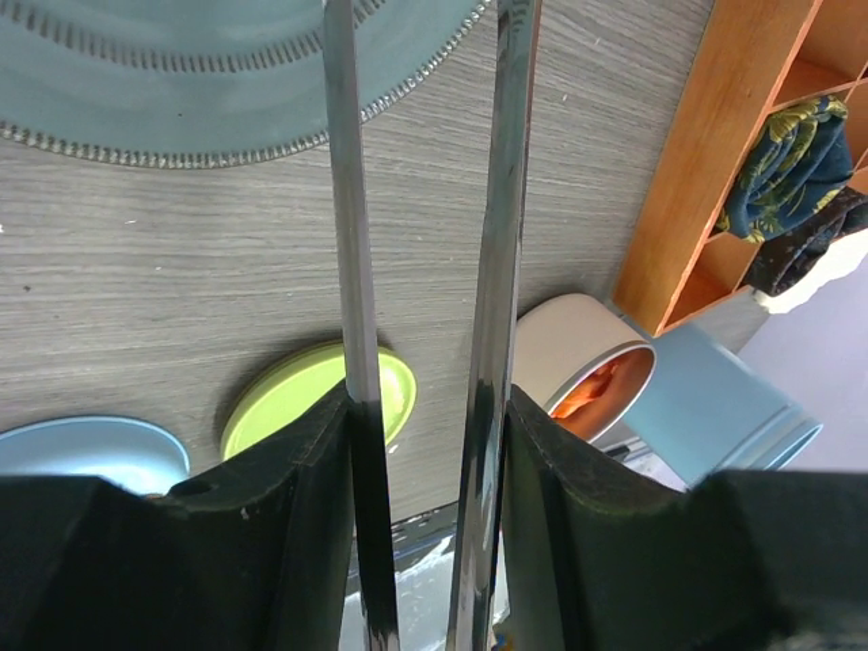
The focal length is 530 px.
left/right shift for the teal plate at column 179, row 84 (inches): left: 3
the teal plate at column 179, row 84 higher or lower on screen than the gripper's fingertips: higher
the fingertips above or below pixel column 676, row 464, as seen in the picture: above
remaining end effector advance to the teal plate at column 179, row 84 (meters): 0.07
